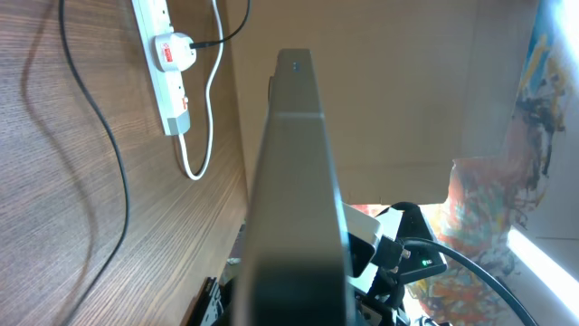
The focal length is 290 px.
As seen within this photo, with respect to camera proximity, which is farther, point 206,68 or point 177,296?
point 206,68

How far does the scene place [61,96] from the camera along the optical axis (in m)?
0.275

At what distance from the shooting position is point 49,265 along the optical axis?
26.2 cm

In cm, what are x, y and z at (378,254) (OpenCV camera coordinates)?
(5.8, 5.9, 19.1)

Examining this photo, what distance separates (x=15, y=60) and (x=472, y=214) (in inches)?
115.89

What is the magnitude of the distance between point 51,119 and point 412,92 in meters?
0.795

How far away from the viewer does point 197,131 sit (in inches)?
22.98

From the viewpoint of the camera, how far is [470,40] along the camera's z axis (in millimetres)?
746

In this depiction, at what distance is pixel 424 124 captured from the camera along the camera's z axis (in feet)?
2.772

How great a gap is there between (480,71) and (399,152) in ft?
0.977

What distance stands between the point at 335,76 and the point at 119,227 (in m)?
0.646

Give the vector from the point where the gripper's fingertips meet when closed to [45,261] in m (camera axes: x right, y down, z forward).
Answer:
(-0.217, 0.053, 0.163)

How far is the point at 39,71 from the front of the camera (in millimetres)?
254

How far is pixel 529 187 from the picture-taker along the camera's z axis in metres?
2.363

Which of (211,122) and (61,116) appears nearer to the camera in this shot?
(61,116)

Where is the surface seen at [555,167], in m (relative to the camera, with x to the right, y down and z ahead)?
(2.085, 0.027, 2.285)

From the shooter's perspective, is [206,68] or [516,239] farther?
[516,239]

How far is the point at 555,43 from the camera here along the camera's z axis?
201.8 centimetres

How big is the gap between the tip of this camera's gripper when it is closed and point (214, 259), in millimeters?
628

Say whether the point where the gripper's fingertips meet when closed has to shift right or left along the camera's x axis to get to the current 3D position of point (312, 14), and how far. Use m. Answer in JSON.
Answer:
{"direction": "right", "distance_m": 0.058}

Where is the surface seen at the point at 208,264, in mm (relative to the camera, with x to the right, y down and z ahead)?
(-177, 219, 633)

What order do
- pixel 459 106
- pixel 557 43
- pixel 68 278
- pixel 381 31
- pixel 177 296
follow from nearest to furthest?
pixel 68 278 → pixel 177 296 → pixel 381 31 → pixel 459 106 → pixel 557 43

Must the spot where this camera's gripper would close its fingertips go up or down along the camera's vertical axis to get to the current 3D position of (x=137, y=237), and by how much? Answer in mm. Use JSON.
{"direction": "down", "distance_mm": 65}

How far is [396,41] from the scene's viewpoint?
0.760 meters

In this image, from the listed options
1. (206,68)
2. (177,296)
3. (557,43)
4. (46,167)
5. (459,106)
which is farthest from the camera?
(557,43)

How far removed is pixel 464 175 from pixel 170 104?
2.540 metres

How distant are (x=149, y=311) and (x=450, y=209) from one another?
264.8 cm
